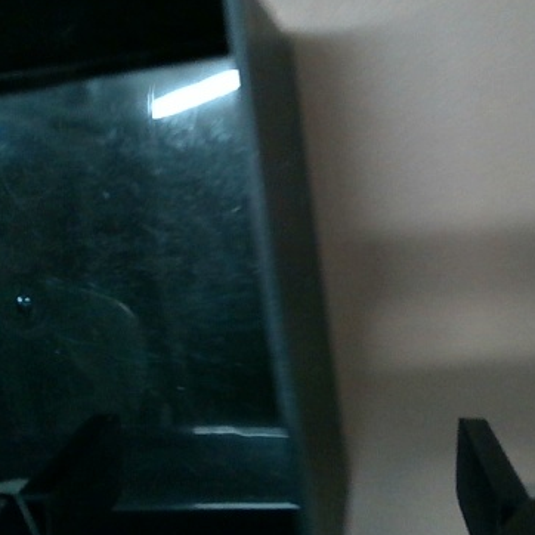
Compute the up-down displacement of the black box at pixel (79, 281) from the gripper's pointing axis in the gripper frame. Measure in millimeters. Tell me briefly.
About 20 millimeters up.
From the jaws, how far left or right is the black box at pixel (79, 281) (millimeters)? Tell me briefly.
108 millimeters left, more or less.
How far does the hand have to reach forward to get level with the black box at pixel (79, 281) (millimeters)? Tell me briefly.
Looks like 109 millimeters.
